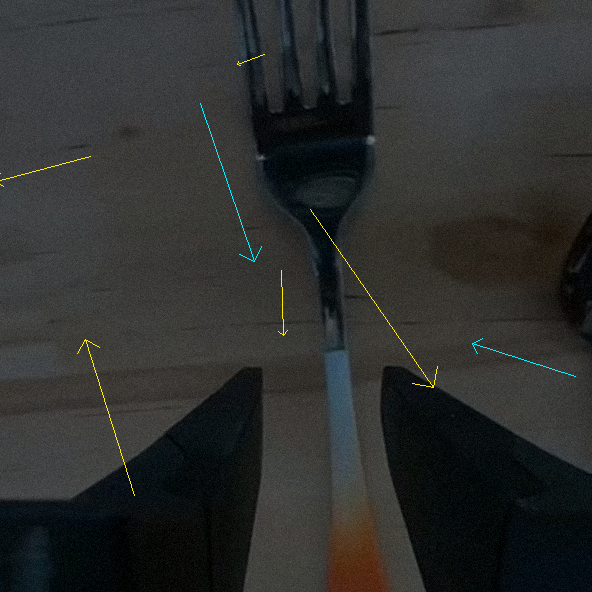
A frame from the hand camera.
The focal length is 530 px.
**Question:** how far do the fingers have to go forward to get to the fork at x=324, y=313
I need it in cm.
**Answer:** around 2.5 centimetres

